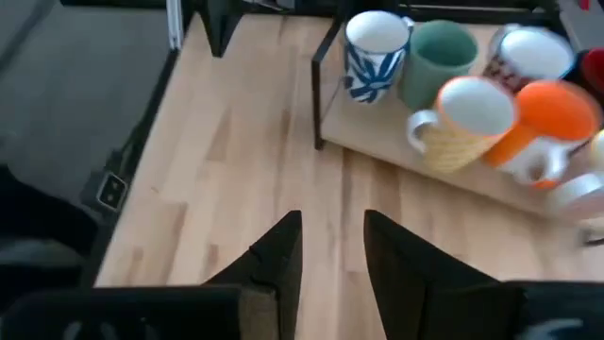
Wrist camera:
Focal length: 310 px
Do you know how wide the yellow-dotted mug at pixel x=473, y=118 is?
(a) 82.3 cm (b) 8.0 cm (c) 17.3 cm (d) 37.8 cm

(b) 8.0 cm

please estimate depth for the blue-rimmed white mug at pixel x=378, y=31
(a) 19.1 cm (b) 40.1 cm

(b) 40.1 cm

